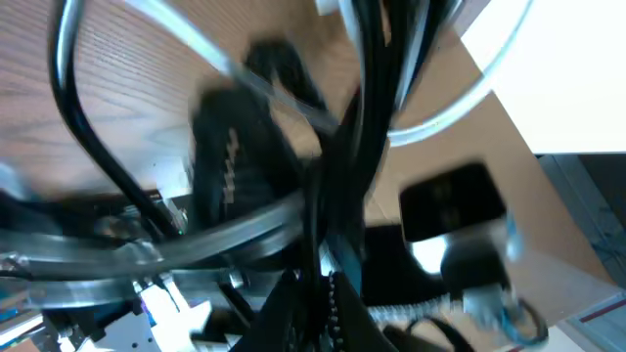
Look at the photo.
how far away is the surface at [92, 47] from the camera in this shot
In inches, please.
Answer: Approximately 7.7 inches.
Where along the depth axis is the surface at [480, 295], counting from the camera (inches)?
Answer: Looks like 4.9 inches.
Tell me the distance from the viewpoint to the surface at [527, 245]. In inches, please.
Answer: Looks like 33.1 inches.
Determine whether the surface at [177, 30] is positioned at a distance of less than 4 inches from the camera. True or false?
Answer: False.
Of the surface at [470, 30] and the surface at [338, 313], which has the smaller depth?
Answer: The surface at [338, 313] is nearer.
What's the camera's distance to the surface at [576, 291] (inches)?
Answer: The camera is 32.7 inches from the surface at [576, 291].
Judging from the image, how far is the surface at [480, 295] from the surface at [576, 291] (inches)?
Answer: I'd say 38.5 inches.
